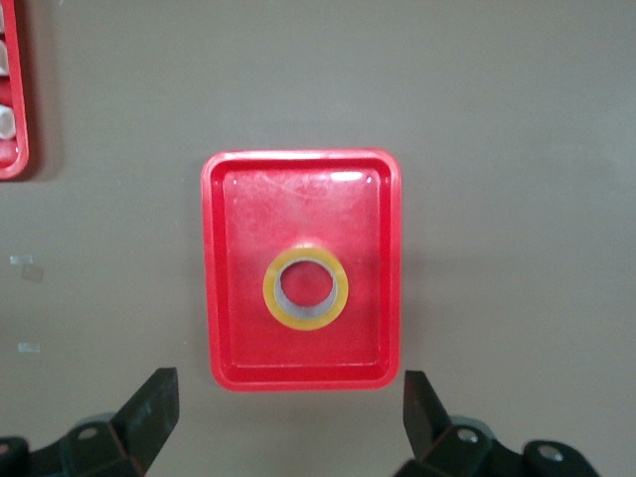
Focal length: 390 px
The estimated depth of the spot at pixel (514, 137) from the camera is 53.1 centimetres.
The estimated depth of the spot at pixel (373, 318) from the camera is 55.8 centimetres.
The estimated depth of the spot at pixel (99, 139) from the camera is 52.8 centimetres.
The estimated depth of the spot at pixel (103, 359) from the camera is 56.3 centimetres.
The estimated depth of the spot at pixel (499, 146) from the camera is 53.2 centimetres.
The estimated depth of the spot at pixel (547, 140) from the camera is 53.1 centimetres.
